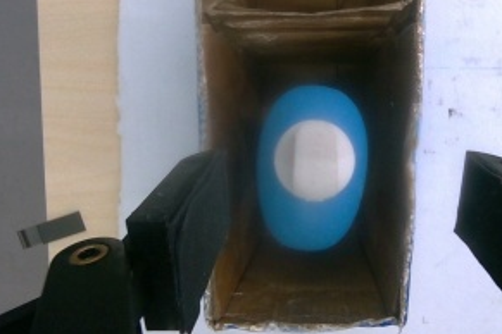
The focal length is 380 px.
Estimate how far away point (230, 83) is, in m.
0.217
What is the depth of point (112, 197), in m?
0.362
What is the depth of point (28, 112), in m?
1.001
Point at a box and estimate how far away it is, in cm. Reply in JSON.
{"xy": [311, 4], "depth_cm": 33.2}
